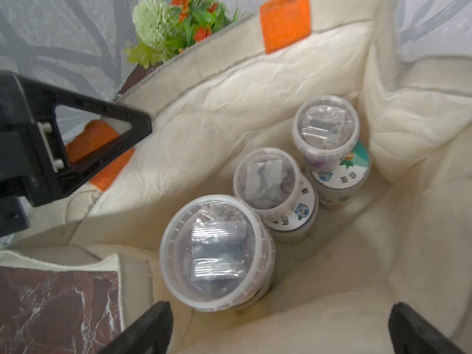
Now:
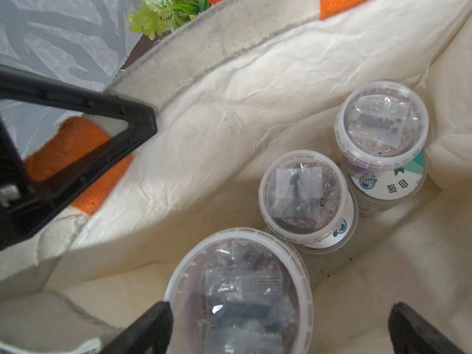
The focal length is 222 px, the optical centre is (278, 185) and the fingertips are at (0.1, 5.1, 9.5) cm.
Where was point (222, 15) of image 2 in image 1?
[197, 52]
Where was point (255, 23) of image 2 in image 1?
[221, 57]
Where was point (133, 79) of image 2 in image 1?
[136, 95]
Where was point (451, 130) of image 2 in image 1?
[376, 130]
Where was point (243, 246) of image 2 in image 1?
[218, 207]
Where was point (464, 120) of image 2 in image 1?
[379, 121]
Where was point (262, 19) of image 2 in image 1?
[226, 54]
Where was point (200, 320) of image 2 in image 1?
[187, 258]
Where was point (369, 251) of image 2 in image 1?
[334, 238]
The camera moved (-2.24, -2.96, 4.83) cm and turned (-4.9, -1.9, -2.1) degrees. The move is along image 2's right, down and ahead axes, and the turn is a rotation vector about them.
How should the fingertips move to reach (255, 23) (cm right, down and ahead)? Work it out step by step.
Same point in image 1: (221, 57)
Lens distortion: small
Without the rotation = (221, 57) rotated by (4.9, 1.9, 2.1) degrees = (231, 29)
Parallax in x = 231 − 255 = -24 px
Pixels from centre = 231 − 278 = -47 px
Depth = (focal length × move right − pixels from centre × move ahead) ÷ parallax = (222 × (-2.24) − (-47) × 4.83) ÷ (-24) = (-497.28 − (-227.01)) ÷ (-24) = -270.27 ÷ (-24) = 11.3 cm
Right of the camera ≈ -1.2 cm
Down from the camera ≈ -7.8 cm
Offset = (right, down, depth) − fingertips = (-1.2, -7.8, 11.3) − (0.1, 5.1, 9.5) = (-1.3, -12.9, 1.8) cm
Between the fingers? no
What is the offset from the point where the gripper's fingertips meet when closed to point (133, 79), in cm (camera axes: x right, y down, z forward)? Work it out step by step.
Same point in image 1: (136, 95)
Lens distortion: small, but non-square pixels can throw off triangulation
Depth ≈ 11.9 cm
Right of the camera ≈ -7.8 cm
Down from the camera ≈ -5.3 cm
Offset = (right, down, depth) − fingertips = (-7.8, -5.3, 11.9) − (0.1, 5.1, 9.5) = (-7.9, -10.4, 2.4) cm
Between the fingers? no
